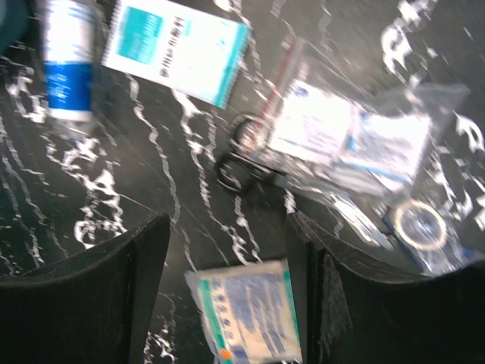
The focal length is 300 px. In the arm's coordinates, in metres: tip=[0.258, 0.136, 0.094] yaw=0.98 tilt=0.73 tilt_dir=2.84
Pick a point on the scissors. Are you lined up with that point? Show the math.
Scissors: pixel (265, 173)
Where the gripper would land, going straight down: (256, 187)
Gap right in the image ≈ 0.008 m
Gap up in the image ≈ 0.011 m
Image right, in the arm's axes = (cos(yaw), sin(yaw)) = (cos(0.98), sin(0.98)) = (0.557, 0.830)
Image up, in the arm's axes = (-sin(yaw), cos(yaw)) = (-0.830, 0.557)
Move = gap right × image right + gap up × image up = 0.008 × (0.557, 0.830) + 0.011 × (-0.830, 0.557) = (-0.005, 0.013) m
Goal = tip + move = (0.258, 0.136) + (-0.005, 0.013) = (0.253, 0.149) m
Length of the move = √((-0.005)² + 0.013²) = 0.014 m
Lined up (within 0.02 m)? 0.014 < 0.02, so yes
